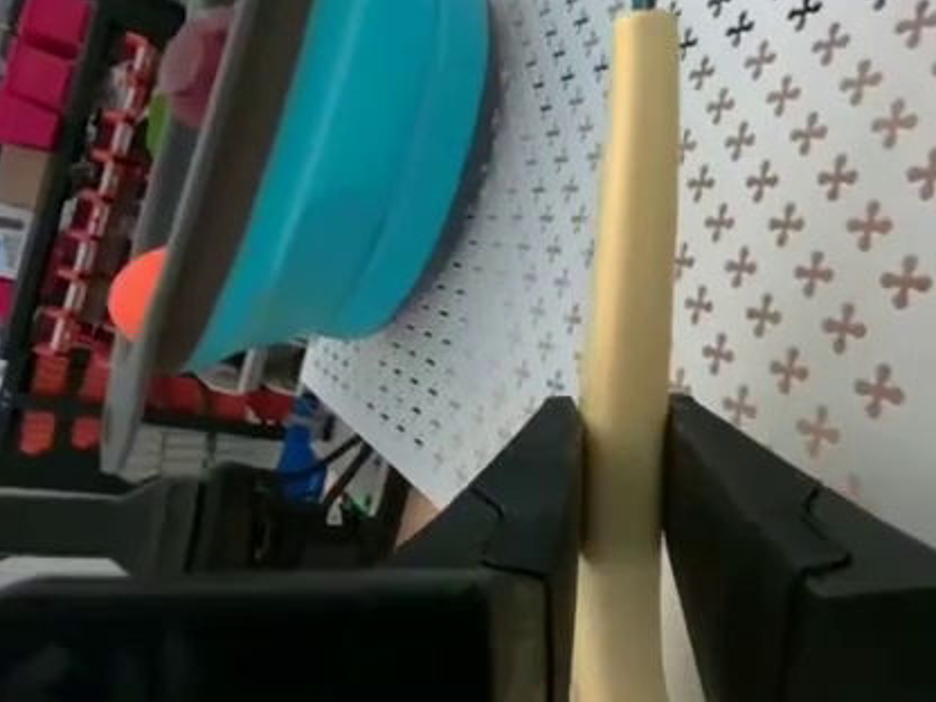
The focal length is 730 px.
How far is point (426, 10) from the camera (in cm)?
19.6
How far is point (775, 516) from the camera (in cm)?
6.8
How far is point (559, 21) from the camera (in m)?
0.205
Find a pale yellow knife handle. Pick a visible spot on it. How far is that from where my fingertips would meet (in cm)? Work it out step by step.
Where the fingertips would meet: pixel (613, 425), depth ≈ 10.9 cm
Pale yellow knife handle: pixel (626, 345), depth ≈ 9.7 cm
Forward = object depth - fingertip depth = 9.7 - 10.9 = -1.2 cm
Right of the fingertips ≈ 0.1 cm
Down from the fingertips ≈ -1.3 cm
Distance = √(forward² + right² + down²) = √((-1.2)² + 0.1² + (-1.3)²) = 1.8 cm
